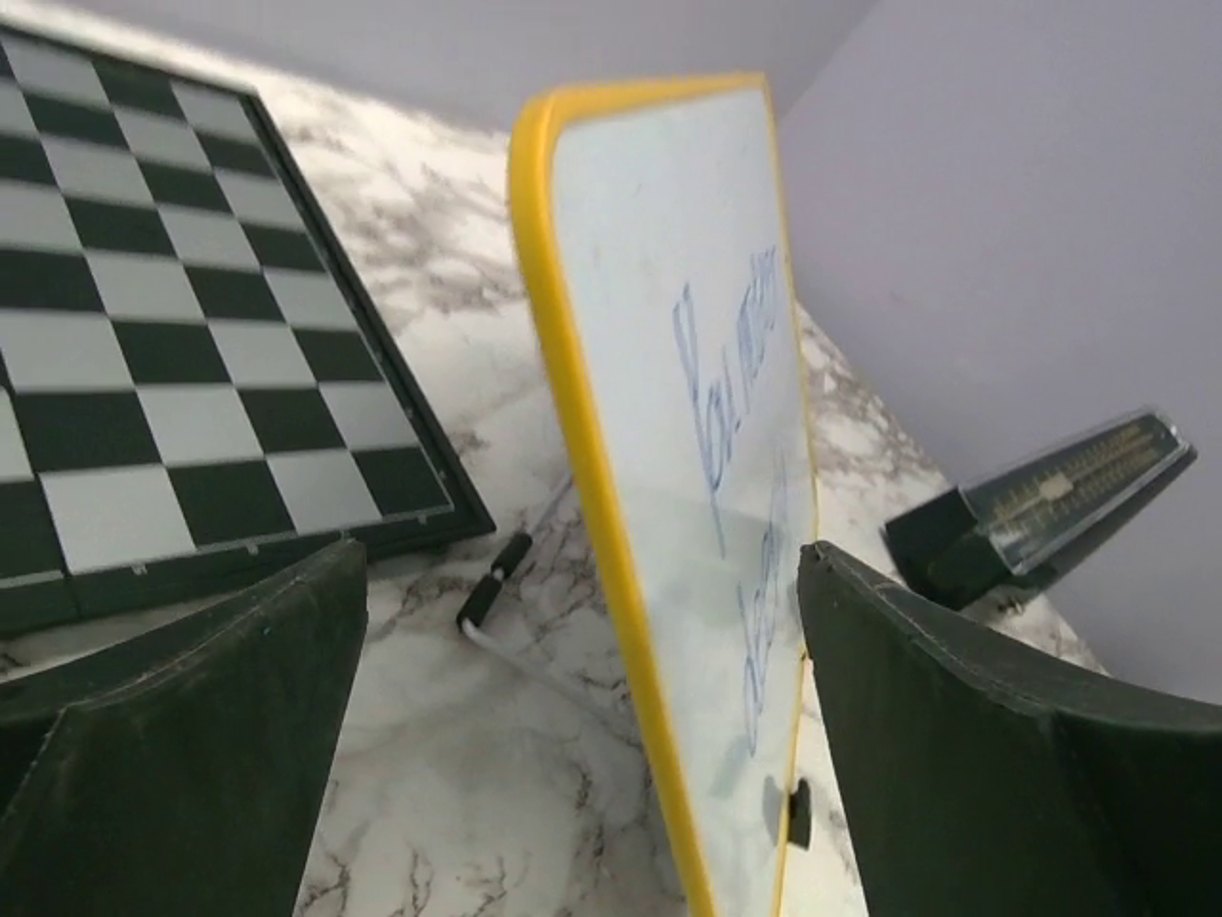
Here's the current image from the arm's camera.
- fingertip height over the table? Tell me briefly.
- The tool tip's height over the table is 157mm.
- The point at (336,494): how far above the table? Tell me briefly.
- Measured up from the table, the point at (336,494) is at 21mm.
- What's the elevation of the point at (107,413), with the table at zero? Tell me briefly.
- Relative to the table, the height of the point at (107,413) is 22mm.
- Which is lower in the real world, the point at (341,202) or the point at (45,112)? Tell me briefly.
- The one that's lower is the point at (341,202).
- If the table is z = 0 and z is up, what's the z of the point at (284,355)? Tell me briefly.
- Measured up from the table, the point at (284,355) is at 22mm.
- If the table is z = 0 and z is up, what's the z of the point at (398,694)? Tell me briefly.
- Relative to the table, the height of the point at (398,694) is 0mm.
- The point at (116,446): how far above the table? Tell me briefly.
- Measured up from the table, the point at (116,446) is at 21mm.
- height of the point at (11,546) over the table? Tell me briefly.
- Relative to the table, the height of the point at (11,546) is 20mm.
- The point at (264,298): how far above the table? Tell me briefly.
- The point at (264,298) is 21mm above the table.
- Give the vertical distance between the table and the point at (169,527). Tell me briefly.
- Measured up from the table, the point at (169,527) is at 21mm.
